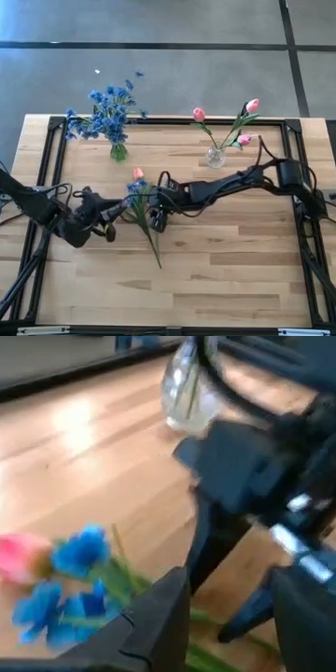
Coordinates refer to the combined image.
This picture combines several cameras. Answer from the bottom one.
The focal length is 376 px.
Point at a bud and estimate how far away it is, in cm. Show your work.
Position in the image: (19, 555)
Edge pixels: (20, 532), (20, 585)
Size in the image = 585 - 532 = 53 px
Actual size ~ 3.6 cm
Distance = focal length * actual size / size in the image = 376 * 3.6 / 53 = 25.5 cm
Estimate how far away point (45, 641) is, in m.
0.232
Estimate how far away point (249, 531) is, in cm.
34.2
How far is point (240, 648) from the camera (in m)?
0.253
